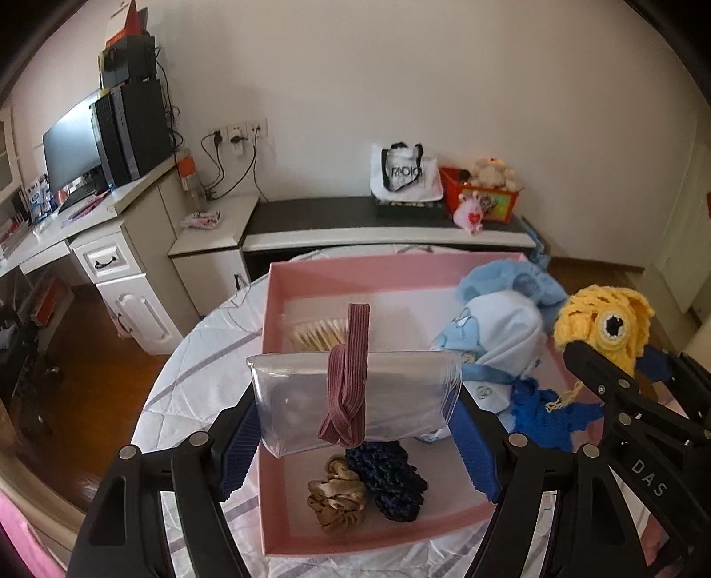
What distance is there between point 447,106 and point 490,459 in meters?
1.196

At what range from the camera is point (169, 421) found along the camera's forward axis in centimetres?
23.3

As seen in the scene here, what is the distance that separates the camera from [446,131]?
0.922m

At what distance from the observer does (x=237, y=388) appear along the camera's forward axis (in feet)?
0.854

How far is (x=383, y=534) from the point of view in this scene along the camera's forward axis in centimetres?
17.3

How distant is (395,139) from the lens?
94.7 cm

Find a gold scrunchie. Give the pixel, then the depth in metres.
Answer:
[337,498], 0.179 metres

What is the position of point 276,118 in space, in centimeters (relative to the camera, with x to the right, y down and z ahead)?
(-30.9, -73.0, 82.8)

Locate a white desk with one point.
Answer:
(111, 249)

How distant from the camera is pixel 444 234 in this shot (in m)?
1.001

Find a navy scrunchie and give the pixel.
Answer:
(391,475)

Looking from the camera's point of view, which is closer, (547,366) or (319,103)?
(547,366)

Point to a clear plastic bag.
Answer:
(399,391)

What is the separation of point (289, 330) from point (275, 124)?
935 mm

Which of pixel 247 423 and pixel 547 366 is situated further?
pixel 547 366

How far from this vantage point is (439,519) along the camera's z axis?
7.03 inches

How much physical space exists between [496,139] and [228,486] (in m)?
1.357

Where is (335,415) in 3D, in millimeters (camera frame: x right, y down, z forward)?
(-8, 34, 87)

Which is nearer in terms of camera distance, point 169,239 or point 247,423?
point 247,423

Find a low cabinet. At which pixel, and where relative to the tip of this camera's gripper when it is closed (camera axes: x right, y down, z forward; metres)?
(377,222), offset (0.076, -0.381, 0.913)

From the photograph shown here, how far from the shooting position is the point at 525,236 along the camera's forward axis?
108.7cm

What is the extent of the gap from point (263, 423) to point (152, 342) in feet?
3.855

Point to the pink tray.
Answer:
[337,276]
